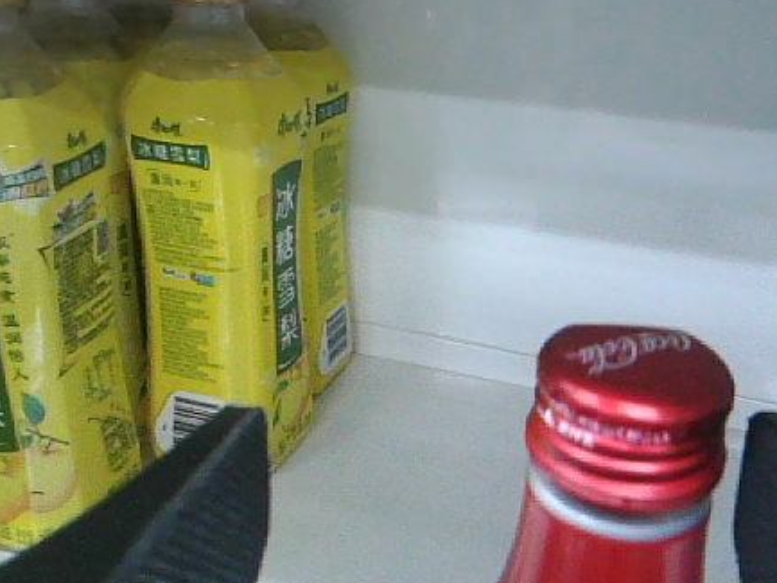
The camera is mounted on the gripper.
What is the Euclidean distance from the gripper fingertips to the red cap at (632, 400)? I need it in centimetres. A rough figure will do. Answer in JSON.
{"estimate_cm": 2}
